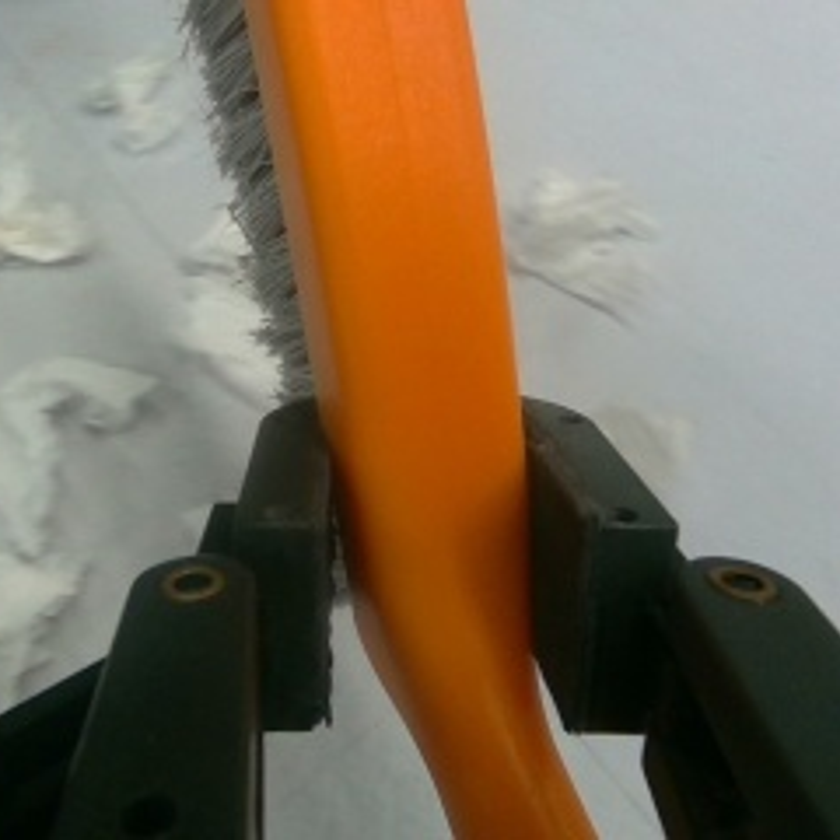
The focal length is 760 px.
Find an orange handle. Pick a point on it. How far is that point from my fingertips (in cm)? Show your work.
Where the fingertips would meet: at (412, 463), depth ≈ 11.2 cm
Orange handle: at (407, 351), depth ≈ 8.3 cm
Forward = object depth - fingertip depth = 8.3 - 11.2 = -2.9 cm
Right of the fingertips ≈ -0.3 cm
Down from the fingertips ≈ -1.4 cm
Distance = sqrt(forward^2 + right^2 + down^2) = sqrt((-2.9)^2 + (-0.3)^2 + (-1.4)^2) = 3.2 cm
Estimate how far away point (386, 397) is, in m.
0.084
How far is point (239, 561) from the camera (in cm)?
7.4
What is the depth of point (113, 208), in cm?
26.9
